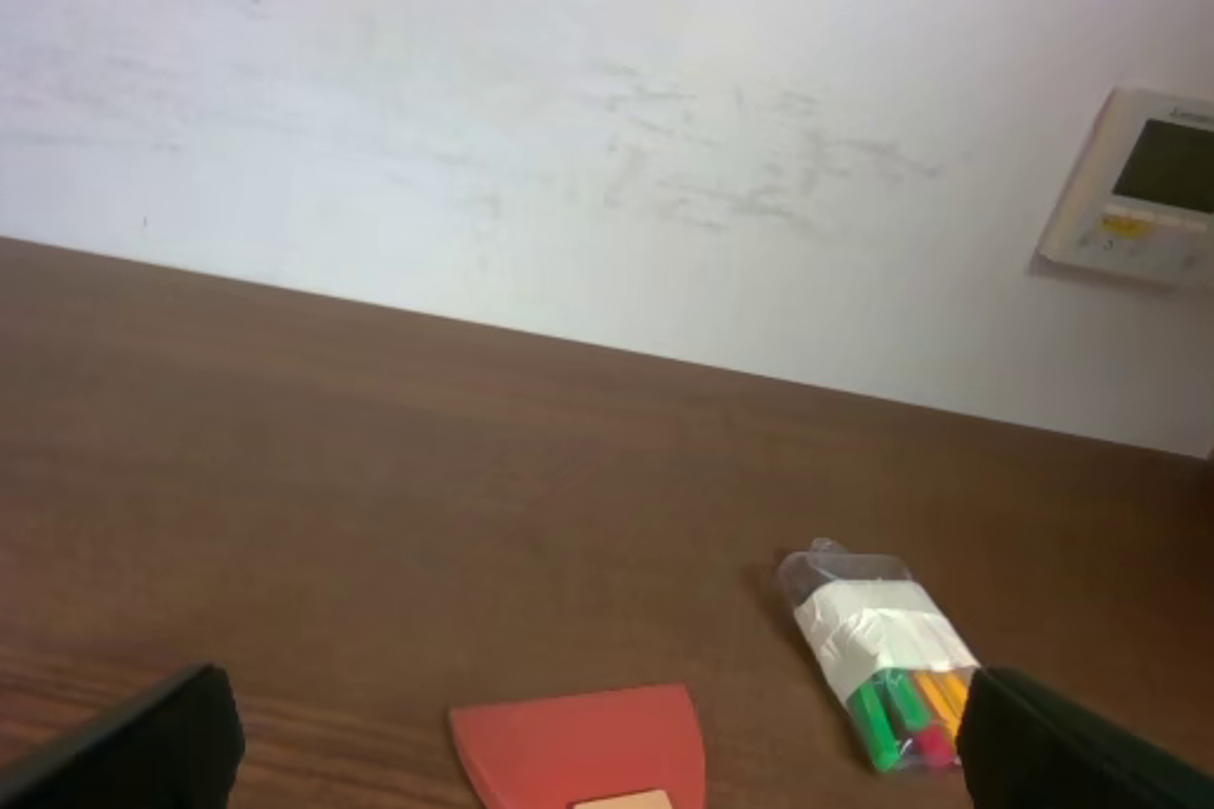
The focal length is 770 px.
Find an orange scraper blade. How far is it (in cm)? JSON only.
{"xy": [583, 767], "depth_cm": 27.5}
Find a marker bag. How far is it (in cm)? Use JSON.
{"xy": [882, 654], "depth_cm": 32.1}
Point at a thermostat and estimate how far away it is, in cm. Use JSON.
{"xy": [1182, 182], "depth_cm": 53.8}
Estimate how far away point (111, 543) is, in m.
0.34
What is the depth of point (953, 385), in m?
0.63
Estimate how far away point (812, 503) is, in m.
0.48
